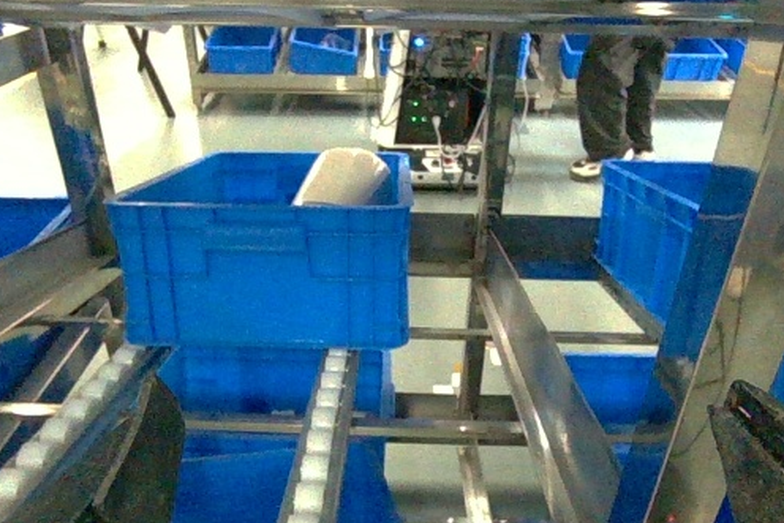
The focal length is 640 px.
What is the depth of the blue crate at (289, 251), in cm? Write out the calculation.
Physical size ≈ 29.8 cm
Edges: (120, 251), (407, 251)
Size in the image = 407 - 120 = 287 px
Distance from the camera = focal length * physical size / size in the image = 640 * 29.8 / 287 = 66.5 cm
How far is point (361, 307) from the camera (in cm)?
67.7
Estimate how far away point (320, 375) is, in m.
0.68
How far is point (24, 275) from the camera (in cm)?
86.2
